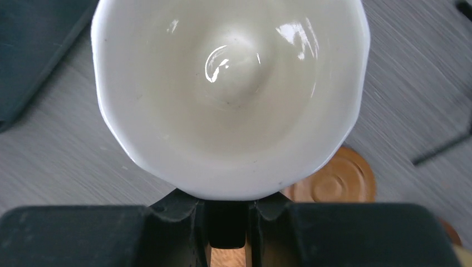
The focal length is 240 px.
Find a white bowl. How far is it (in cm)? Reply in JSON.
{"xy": [230, 76], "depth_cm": 11.6}
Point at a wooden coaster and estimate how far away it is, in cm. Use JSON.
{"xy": [341, 183], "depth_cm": 28.7}
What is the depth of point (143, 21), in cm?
8.0
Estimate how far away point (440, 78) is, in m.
0.279
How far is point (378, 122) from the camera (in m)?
0.284
